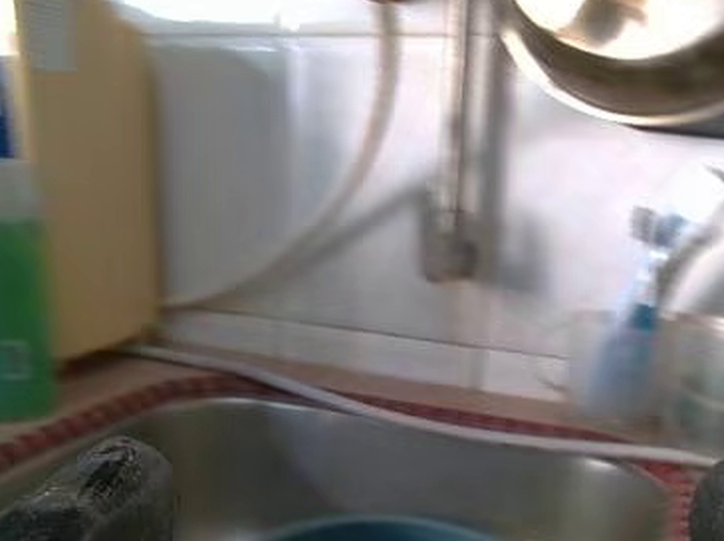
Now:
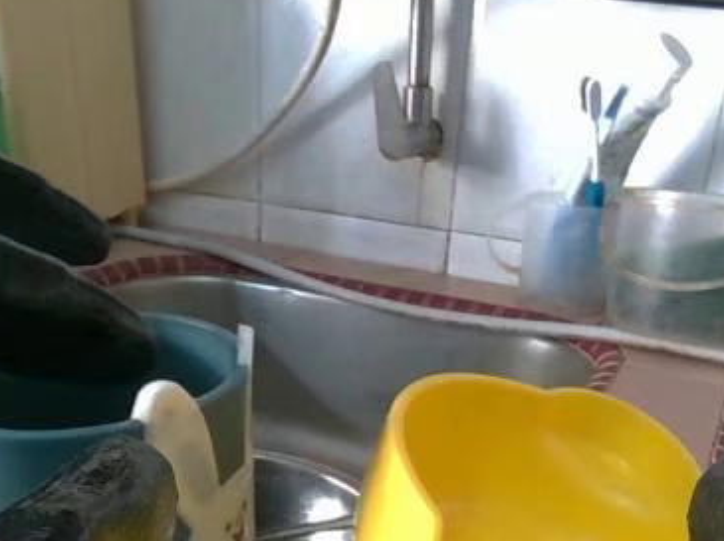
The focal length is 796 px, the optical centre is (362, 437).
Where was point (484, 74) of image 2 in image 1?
[518, 198]
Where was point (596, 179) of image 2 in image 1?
[645, 302]
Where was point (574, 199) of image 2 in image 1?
[623, 321]
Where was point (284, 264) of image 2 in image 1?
[316, 384]
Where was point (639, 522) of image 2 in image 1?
out of view
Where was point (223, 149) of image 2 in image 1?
[242, 269]
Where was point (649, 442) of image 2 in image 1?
out of view
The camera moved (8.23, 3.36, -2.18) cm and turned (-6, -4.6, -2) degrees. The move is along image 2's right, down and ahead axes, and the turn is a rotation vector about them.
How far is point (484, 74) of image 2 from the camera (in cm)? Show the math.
In image 1: (518, 198)
Lens distortion: small
Without the rotation = (518, 198) rotated by (6, 4.6, 2) degrees = (603, 105)
Disparity in x = 603 - 484 = 119 px
Pixels from centre = 603 - 362 = 241 px
Depth = (focal length × move right - pixels from centre × move ahead) / disparity = (796 × 8.23 - 241 × (-2.18)) / 119 = (6551.08 - (-525.38)) / 119 = 7076.46 / 119 = 59.5 cm
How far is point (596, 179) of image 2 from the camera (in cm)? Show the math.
In image 1: (645, 302)
Lens distortion: small
Without the rotation = (645, 302) rotated by (6, 4.6, 2) degrees = (733, 220)
Disparity in x = 733 - 596 = 137 px
Pixels from centre = 733 - 362 = 371 px
Depth = (focal length × move right - pixels from centre × move ahead) / disparity = (796 × 8.23 - 371 × (-2.18)) / 137 = (6551.08 - (-808.78)) / 137 = 7359.86 / 137 = 53.7 cm
